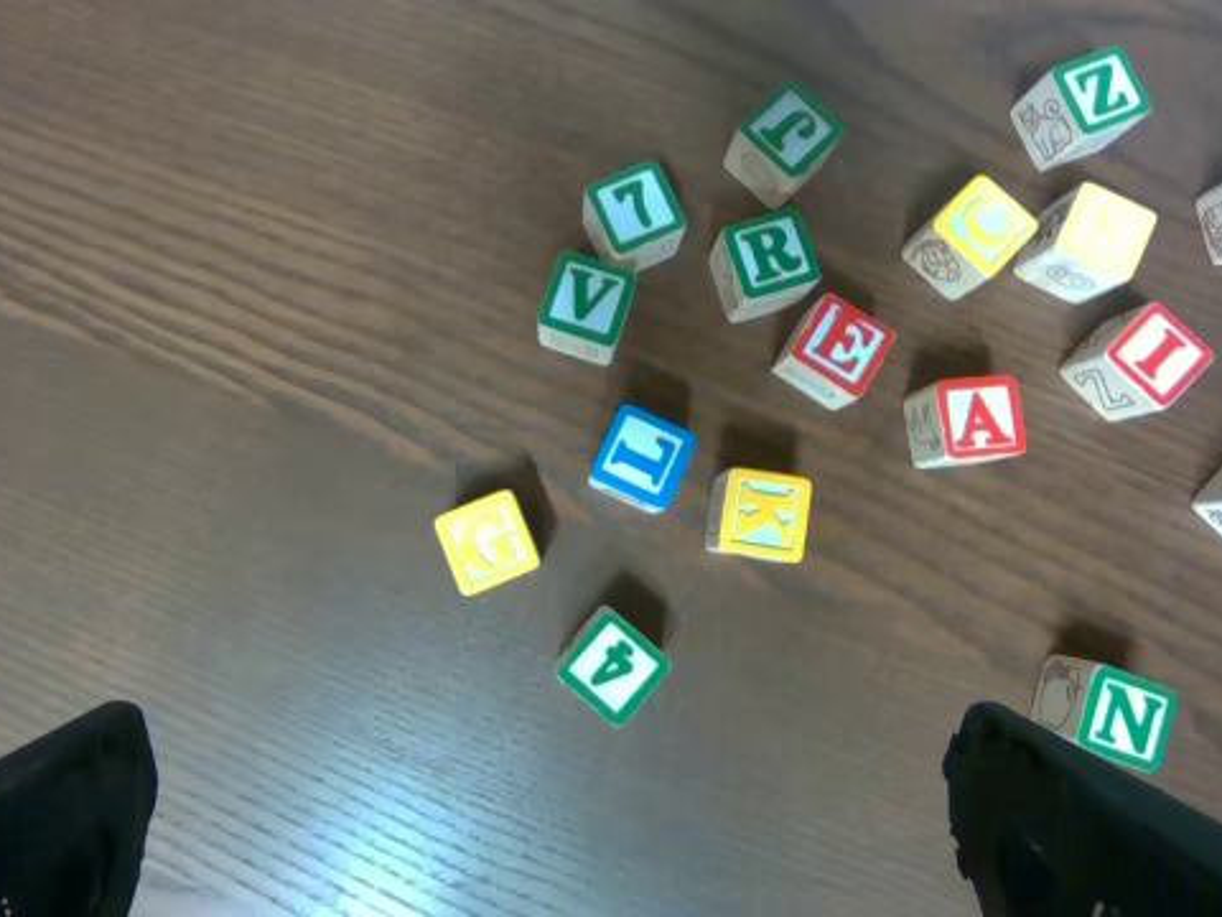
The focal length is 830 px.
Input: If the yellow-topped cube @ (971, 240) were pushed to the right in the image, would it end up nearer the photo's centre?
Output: no
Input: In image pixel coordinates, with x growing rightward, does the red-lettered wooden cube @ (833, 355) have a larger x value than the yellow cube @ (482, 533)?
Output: yes
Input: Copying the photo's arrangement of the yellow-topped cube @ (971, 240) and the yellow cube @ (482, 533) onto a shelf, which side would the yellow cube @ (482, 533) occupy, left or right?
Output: left
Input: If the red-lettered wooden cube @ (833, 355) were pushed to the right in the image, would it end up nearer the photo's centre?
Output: no
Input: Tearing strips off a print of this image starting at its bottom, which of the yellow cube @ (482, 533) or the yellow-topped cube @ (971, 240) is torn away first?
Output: the yellow cube
